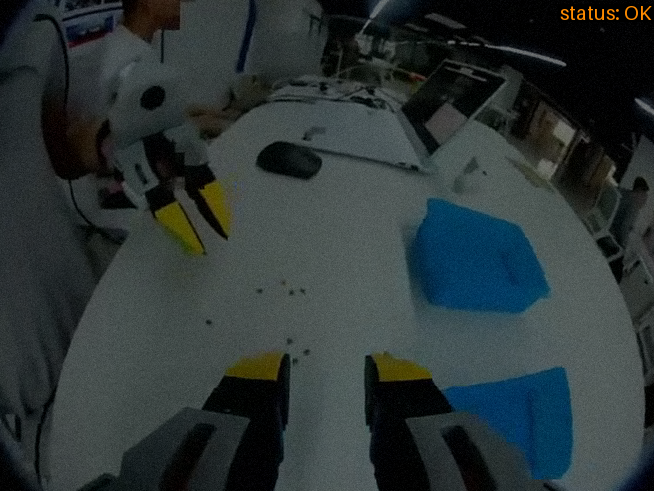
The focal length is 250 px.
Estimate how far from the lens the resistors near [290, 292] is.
Approximately 221 millimeters.
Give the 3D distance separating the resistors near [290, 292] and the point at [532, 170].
It's about 1114 millimeters.
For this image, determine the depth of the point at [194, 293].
Depth: 201 millimeters.
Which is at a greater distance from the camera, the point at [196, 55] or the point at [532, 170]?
It's the point at [196, 55].
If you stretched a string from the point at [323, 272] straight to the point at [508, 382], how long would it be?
Somewhere around 202 millimeters.
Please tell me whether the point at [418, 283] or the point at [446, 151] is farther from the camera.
The point at [446, 151] is the farther one.
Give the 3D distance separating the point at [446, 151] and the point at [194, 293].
That's roughly 633 millimeters.
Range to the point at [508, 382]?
Roughly 133 millimeters.
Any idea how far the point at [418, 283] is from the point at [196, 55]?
2601 millimeters
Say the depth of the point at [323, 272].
About 242 millimeters from the camera.
